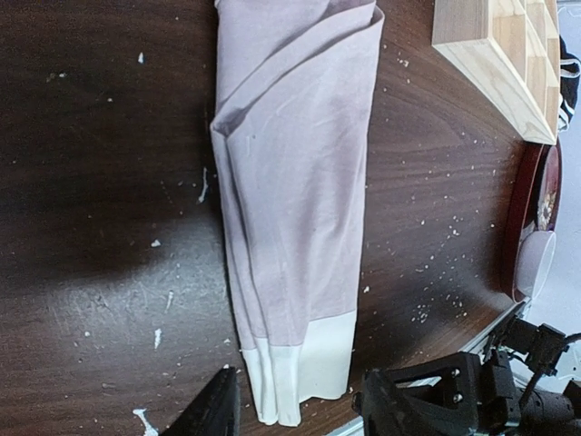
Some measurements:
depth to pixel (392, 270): 22.5 centimeters.
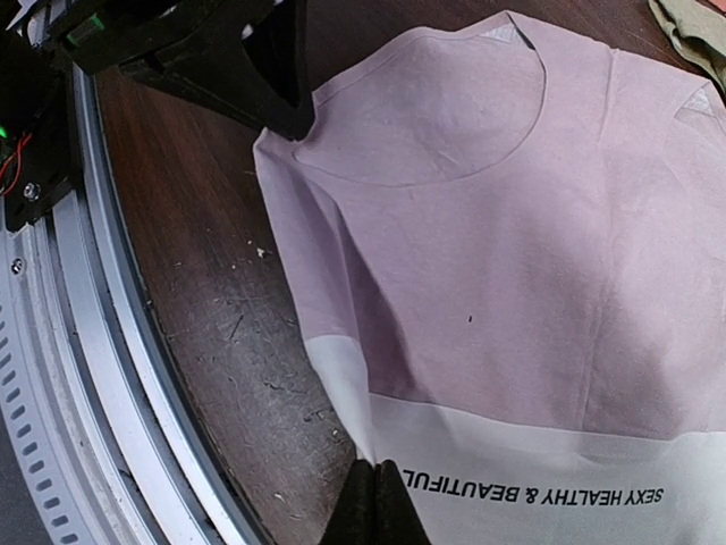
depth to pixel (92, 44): 8.6 centimeters.
